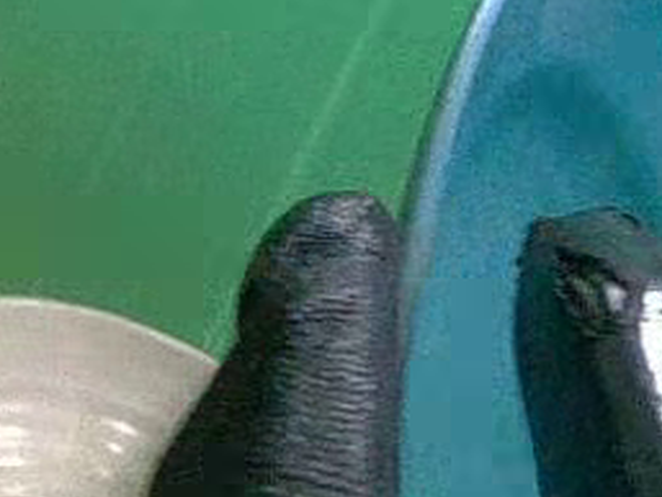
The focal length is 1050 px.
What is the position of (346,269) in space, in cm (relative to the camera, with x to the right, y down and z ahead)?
(0.1, 0.2, 8.1)

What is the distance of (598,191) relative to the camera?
19.7 cm

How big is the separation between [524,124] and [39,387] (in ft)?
0.916

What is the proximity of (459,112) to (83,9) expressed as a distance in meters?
0.376

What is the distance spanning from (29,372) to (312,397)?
34.9cm

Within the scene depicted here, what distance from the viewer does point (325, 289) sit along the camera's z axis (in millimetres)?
78

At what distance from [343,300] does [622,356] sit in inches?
0.79

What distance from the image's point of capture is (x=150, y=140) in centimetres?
47.7

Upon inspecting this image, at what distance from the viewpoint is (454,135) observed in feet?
0.337

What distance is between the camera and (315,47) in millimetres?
479

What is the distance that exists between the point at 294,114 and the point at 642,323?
42.4 cm

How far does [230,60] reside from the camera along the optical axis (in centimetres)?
47.2

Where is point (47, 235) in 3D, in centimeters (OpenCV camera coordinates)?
(-12.9, -0.6, 48.5)

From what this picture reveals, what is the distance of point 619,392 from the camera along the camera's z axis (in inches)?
2.71

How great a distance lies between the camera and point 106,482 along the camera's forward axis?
0.400 m

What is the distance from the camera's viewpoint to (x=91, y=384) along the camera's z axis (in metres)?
0.414

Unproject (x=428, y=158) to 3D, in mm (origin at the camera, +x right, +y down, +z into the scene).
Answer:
(9, -9, 101)

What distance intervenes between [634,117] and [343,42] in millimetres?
291
